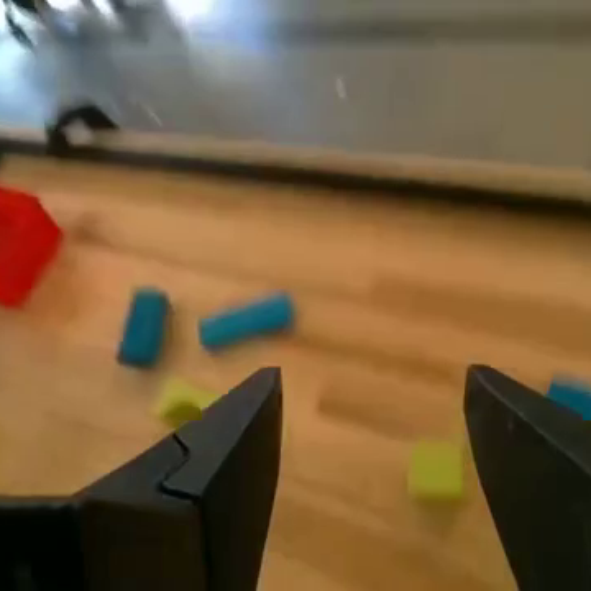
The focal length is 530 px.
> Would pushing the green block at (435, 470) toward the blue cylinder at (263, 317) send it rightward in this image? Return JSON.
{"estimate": "no"}
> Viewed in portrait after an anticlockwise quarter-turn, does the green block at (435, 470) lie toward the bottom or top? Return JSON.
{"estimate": "top"}
